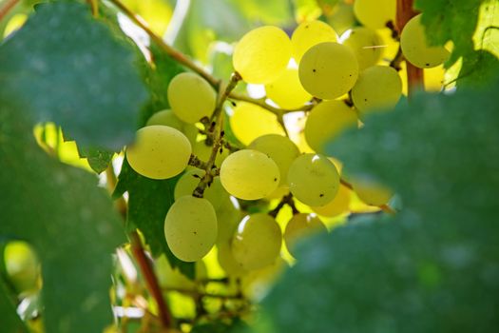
estimated 3D distance, the yellow-green grape at (190,227) to the vine stem at (142,256) = 9 cm
the bunch of grapes depth estimate = 32 cm
the vine stem at (142,256) camera range = 38 cm
